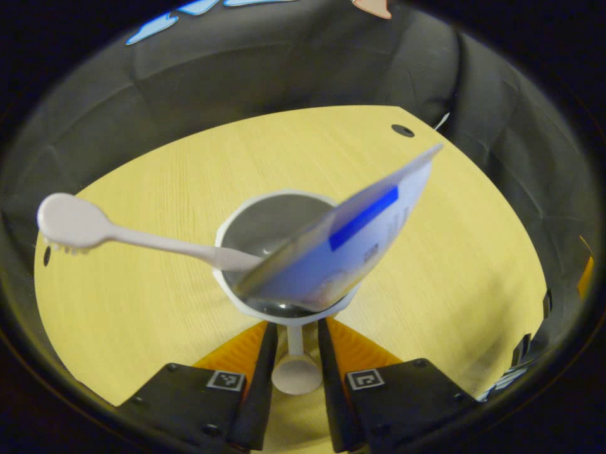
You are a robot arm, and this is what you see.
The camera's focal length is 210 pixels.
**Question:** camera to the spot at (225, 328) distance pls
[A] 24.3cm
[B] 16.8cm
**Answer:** [B]

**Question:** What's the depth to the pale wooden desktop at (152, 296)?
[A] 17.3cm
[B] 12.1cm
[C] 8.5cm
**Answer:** [A]

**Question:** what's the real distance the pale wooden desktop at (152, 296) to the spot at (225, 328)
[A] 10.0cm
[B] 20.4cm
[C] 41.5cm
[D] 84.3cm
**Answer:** [A]

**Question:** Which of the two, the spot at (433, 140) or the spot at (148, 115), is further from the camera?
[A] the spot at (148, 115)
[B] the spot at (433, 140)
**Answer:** [B]

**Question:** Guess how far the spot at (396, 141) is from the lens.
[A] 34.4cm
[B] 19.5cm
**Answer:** [A]

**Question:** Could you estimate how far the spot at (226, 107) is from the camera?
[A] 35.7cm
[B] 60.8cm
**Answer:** [A]

